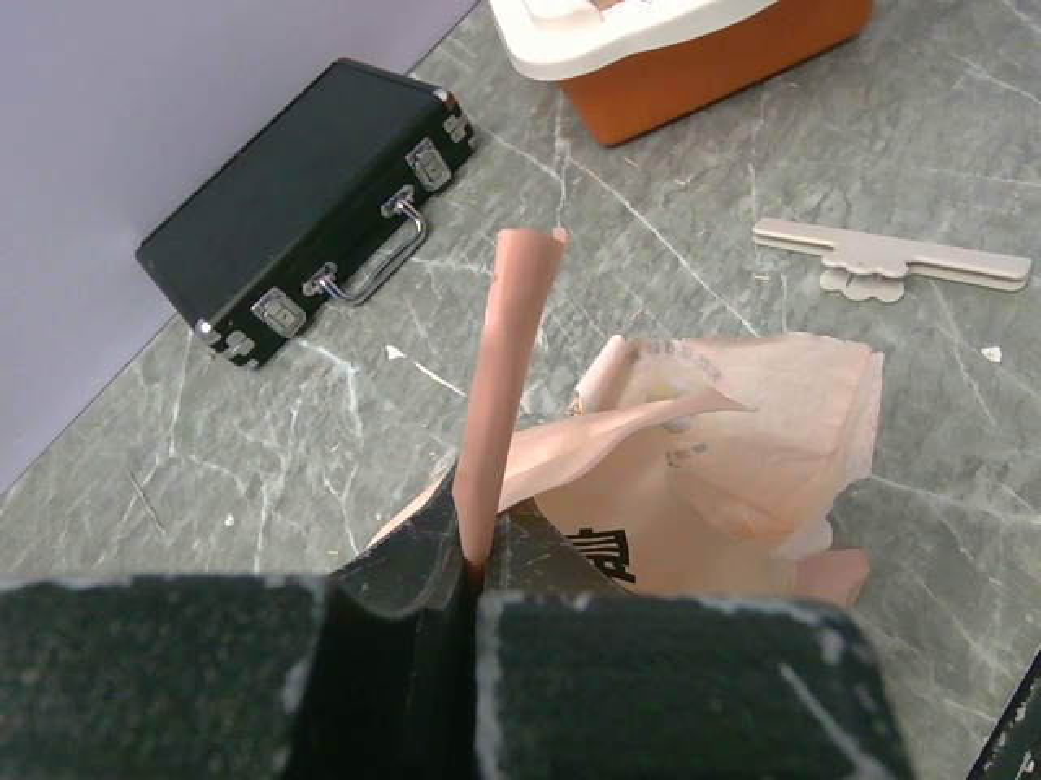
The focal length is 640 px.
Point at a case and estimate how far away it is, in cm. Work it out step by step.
Location: (277, 236)
Edge pixels: (192, 327), (446, 91)
Apparent span = sqrt((446 - 192)**2 + (327 - 91)**2) = 347 px
Real span ~ 29.1 cm
Depth = focal length * real span / apparent span = 640 * 29.1 / 347 = 53.7 cm
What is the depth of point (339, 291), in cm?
53.8
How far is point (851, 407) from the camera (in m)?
0.20
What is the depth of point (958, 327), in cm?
34.1
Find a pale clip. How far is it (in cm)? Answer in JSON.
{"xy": [866, 264], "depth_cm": 36.9}
